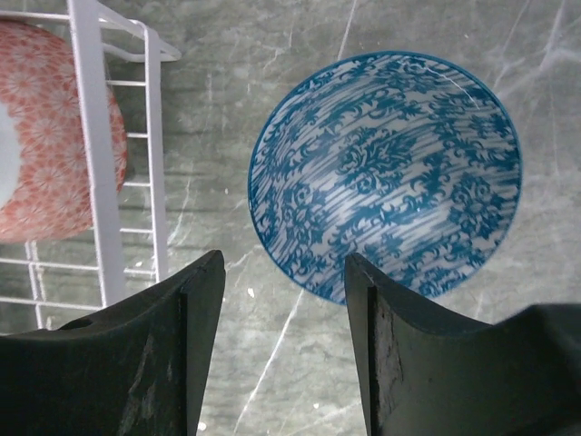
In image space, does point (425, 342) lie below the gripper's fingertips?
Yes.
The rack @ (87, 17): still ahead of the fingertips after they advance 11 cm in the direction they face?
No.
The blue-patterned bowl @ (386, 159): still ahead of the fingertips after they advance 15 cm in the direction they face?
No.
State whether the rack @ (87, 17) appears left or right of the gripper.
Left.
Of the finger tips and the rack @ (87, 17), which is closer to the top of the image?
The rack @ (87, 17).
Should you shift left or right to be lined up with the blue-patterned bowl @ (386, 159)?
Right.
